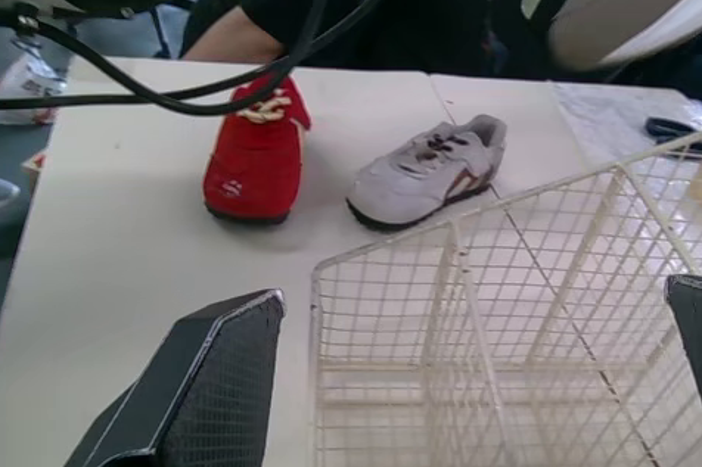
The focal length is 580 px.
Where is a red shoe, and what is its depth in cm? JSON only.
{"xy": [251, 178], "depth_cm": 43.4}
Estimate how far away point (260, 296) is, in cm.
9.1
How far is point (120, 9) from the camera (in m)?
0.246
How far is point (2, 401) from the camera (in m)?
0.312
